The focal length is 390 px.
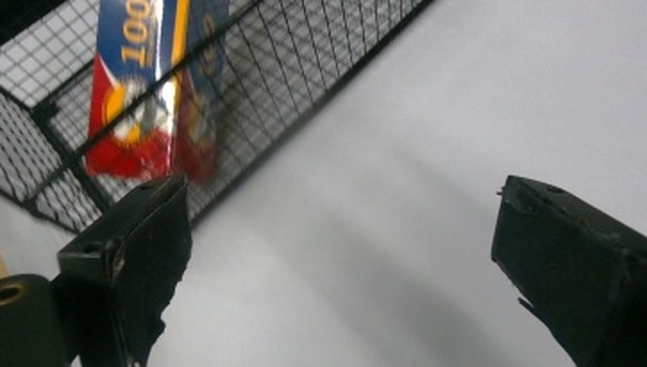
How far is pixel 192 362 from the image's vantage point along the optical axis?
0.208m

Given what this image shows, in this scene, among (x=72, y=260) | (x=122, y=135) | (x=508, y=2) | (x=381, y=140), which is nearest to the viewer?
(x=72, y=260)

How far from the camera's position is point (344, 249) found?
0.223m

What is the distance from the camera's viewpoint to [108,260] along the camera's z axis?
6.1 cm

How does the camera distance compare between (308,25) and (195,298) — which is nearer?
(195,298)

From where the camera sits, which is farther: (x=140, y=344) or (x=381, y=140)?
(x=381, y=140)

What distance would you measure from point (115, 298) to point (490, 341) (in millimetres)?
181

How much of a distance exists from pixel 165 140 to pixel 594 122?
24.1 cm

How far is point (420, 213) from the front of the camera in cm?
22.5

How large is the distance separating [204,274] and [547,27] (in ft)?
0.911

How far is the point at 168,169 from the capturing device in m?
0.199

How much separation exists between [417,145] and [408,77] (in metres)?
0.056

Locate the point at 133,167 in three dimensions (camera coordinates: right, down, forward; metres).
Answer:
(-0.102, -0.009, 0.202)

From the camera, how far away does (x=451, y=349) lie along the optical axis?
191 mm

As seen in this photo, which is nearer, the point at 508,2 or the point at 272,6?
the point at 508,2

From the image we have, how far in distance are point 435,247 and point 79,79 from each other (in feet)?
1.053

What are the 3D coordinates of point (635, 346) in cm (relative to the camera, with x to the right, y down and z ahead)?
(5.2, 2.7, 6.7)

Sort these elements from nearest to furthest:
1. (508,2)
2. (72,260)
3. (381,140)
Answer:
(72,260), (381,140), (508,2)

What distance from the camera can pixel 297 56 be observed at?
0.295m

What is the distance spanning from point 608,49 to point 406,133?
138mm

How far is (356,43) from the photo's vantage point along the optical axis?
290 mm

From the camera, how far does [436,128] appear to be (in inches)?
9.79

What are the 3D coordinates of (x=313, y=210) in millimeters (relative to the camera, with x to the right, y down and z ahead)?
(-6, 16, 237)
